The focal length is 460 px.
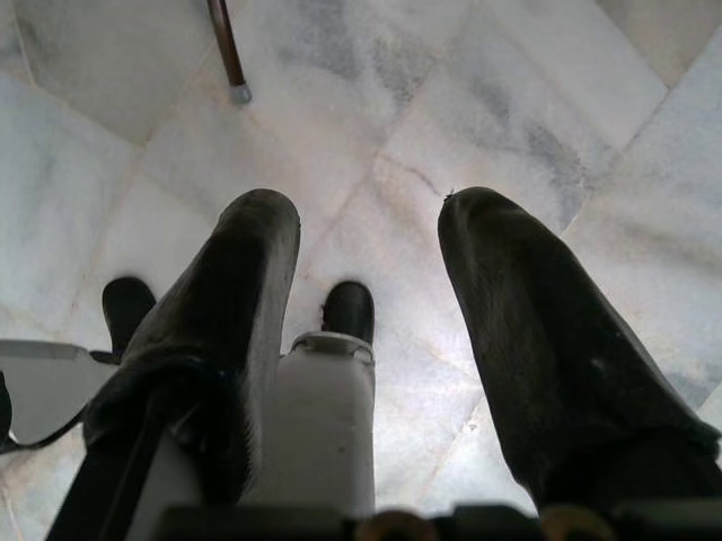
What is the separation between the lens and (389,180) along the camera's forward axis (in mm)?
634

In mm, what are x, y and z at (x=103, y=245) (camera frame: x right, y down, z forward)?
(-358, -21, 633)

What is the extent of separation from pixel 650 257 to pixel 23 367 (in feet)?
2.475

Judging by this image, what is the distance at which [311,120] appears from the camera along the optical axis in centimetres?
62.9

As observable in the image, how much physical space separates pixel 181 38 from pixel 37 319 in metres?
0.442

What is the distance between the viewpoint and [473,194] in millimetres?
104

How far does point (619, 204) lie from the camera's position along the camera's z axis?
0.644 metres

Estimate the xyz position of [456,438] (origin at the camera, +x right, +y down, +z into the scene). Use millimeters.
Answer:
(140, 257, 648)

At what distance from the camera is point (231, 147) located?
2.061ft

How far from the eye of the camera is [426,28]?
0.625 metres

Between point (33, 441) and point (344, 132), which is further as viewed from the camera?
point (344, 132)

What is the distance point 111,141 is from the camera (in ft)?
2.051

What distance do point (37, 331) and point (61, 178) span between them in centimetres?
22.0

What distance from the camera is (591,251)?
646mm

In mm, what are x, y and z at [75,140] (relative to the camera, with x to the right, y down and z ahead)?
(-391, -166, 625)

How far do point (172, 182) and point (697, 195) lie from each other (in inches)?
29.46

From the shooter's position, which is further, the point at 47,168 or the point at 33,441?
the point at 47,168

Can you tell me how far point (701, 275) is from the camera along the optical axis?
25.63 inches

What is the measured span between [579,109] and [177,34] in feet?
1.859

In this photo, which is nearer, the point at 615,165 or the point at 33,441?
the point at 33,441

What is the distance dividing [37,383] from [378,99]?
0.507m
